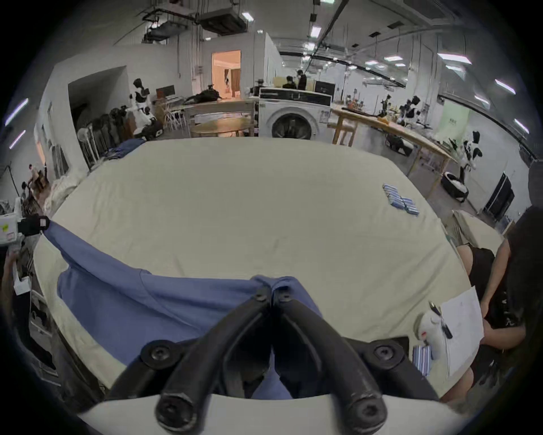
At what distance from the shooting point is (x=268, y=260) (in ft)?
1.010

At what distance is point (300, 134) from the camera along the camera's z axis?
128.0cm

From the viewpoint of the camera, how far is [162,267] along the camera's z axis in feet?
0.896

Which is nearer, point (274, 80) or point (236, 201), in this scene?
point (236, 201)

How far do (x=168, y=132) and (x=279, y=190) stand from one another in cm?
419.4

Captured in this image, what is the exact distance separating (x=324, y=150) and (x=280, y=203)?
1.653 ft

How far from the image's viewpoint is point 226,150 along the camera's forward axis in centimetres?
69.1

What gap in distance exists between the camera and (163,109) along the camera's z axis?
9.946 feet

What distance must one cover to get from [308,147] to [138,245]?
2.704ft

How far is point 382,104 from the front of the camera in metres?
4.242

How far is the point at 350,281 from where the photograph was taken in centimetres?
27.9

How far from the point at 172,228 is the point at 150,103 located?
422.1cm

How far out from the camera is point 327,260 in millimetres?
313

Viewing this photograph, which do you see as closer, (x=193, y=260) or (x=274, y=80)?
(x=193, y=260)

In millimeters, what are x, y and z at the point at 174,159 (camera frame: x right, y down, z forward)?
(-450, -267, 626)

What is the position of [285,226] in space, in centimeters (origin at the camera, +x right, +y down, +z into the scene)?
(3.3, 2.1, 37.2)

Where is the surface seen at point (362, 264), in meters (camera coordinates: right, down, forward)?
(0.198, 0.102, 0.305)

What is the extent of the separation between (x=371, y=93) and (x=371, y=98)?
0.880 feet

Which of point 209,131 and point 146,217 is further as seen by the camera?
point 209,131

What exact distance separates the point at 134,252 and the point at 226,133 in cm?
150.0

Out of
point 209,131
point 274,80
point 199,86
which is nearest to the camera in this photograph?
point 209,131

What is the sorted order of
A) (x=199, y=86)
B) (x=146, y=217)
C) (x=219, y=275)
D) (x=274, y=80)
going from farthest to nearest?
(x=274, y=80)
(x=199, y=86)
(x=146, y=217)
(x=219, y=275)

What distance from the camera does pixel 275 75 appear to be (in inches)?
215.94
